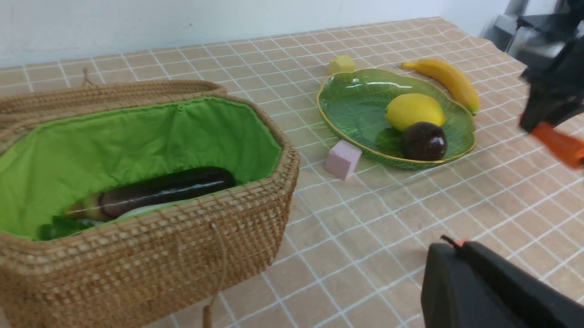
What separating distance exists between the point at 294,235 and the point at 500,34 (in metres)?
1.192

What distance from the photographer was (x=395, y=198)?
1.838 feet

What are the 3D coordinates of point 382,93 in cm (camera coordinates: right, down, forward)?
(15.7, -13.7, 74.2)

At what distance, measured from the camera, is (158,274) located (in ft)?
1.112

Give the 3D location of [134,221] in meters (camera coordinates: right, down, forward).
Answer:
(-0.119, 0.039, 0.307)

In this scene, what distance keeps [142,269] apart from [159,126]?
0.171 meters

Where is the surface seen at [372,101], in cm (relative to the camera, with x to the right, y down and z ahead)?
(13.7, -12.1, 73.4)

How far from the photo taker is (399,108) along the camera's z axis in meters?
0.623

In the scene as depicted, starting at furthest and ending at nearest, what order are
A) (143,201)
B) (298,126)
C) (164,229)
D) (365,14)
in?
(365,14), (298,126), (143,201), (164,229)

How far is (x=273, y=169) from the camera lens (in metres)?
0.376

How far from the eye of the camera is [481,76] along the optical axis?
35.59 inches

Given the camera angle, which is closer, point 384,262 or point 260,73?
point 384,262

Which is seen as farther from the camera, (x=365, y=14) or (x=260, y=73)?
(x=365, y=14)

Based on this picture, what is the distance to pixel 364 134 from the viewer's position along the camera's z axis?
26.21 inches

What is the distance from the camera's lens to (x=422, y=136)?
0.565 meters

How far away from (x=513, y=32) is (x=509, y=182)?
2.856 feet

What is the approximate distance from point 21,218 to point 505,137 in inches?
28.09

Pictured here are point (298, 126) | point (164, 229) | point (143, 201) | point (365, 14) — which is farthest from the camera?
point (365, 14)

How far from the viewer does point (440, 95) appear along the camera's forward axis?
71.0 centimetres

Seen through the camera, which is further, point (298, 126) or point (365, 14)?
point (365, 14)

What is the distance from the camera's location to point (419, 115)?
0.607 meters

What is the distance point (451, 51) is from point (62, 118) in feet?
2.856

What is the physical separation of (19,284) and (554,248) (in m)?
0.583
